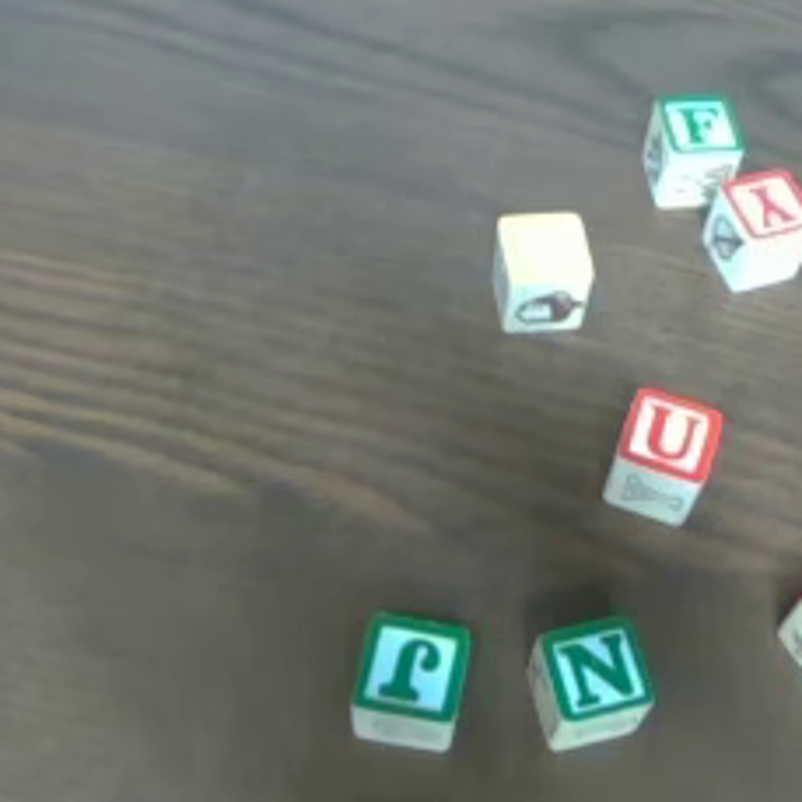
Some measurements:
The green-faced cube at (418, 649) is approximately 29 millimeters in width.
